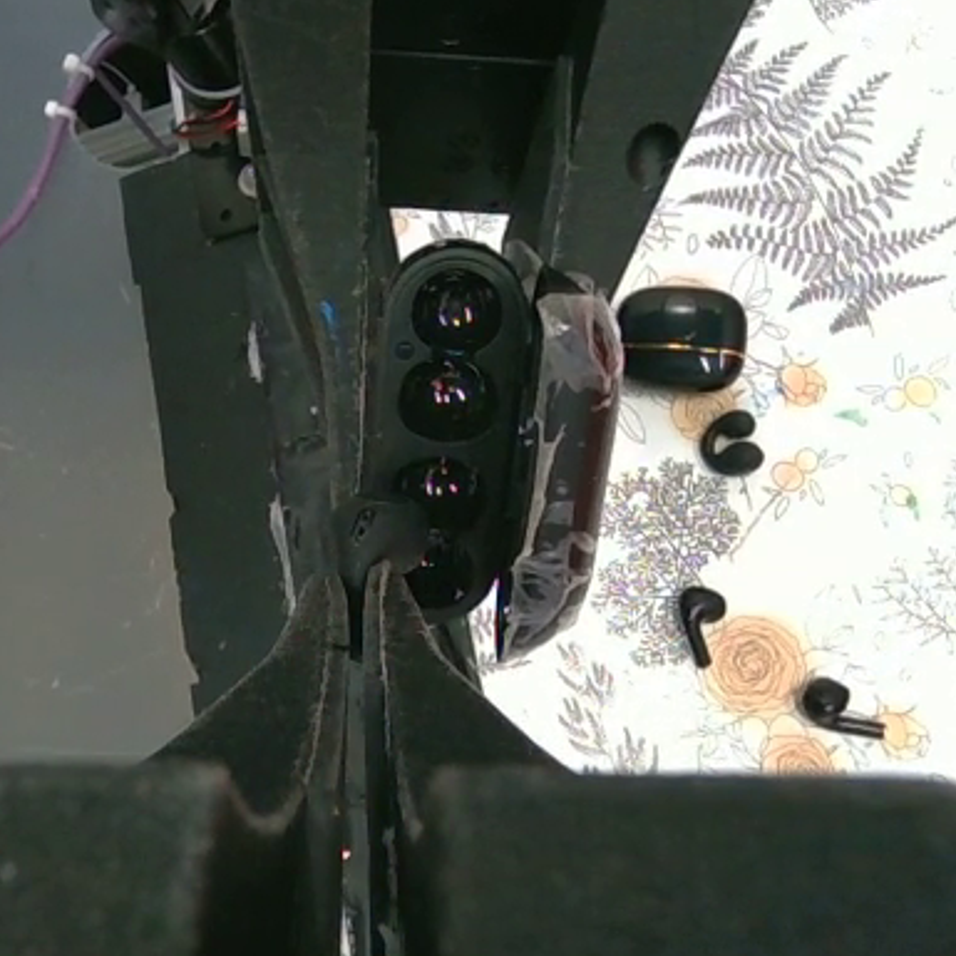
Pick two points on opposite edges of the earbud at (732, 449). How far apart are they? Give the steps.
Real span: about 2.7 cm
Edges: (732, 410), (732, 475)
Span in pixels = 475 - 410 = 65 px
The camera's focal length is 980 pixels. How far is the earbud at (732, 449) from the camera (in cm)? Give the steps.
Distance from the camera = focal length * real span / span in pixels = 980 * 2.7 / 65 = 40.7 cm
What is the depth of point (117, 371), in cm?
49.5
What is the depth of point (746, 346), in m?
0.41
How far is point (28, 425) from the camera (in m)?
0.50
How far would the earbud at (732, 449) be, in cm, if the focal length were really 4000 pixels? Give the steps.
Distance from the camera = focal length * real span / span in pixels = 4000 * 2.7 / 65 = 166.2 cm
